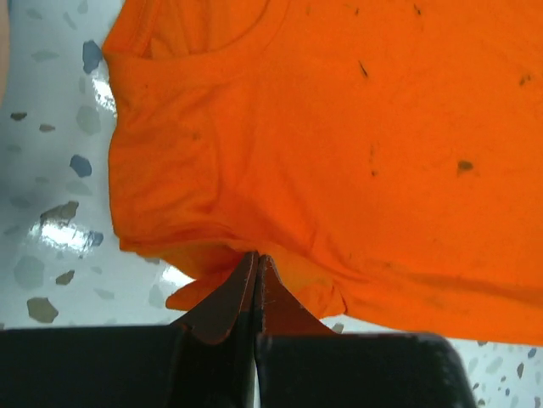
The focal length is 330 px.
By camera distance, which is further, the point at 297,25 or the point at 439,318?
the point at 439,318

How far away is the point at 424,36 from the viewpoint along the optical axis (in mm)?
301

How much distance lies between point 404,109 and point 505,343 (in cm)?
30.2

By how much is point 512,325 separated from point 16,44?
53.0 centimetres

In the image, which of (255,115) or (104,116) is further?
(255,115)

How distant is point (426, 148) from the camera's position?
314mm

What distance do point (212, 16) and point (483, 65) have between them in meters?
0.267

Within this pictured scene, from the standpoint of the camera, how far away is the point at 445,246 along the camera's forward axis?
0.335 m

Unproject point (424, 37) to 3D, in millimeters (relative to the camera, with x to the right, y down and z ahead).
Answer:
(136, -155, 301)

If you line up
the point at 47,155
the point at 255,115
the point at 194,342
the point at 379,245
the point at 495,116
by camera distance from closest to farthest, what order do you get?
the point at 194,342, the point at 47,155, the point at 255,115, the point at 379,245, the point at 495,116

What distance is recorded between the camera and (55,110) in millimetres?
216

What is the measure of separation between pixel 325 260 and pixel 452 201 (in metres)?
0.150

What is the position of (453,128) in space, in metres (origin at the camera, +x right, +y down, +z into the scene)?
(0.173, -0.076, 0.322)

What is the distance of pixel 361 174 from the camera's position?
294 mm

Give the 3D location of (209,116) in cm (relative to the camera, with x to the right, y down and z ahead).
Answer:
(-4.9, -6.7, 24.3)

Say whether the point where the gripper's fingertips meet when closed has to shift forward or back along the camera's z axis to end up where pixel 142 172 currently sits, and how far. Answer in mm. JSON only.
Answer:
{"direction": "forward", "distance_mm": 84}

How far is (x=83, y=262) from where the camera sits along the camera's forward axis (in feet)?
0.756

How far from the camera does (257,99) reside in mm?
257

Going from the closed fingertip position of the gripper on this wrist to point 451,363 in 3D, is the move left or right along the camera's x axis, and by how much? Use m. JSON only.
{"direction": "right", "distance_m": 0.025}

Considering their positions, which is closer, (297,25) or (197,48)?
(197,48)

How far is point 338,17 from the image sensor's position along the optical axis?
0.891ft

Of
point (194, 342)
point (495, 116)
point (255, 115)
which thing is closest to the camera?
point (194, 342)

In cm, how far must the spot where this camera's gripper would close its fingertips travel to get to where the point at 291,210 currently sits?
13.1

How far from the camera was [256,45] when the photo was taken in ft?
0.827

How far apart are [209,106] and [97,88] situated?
7.5cm

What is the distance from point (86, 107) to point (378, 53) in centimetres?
23.7

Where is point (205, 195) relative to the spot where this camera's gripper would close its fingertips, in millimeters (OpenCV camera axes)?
(-45, -33, 100)
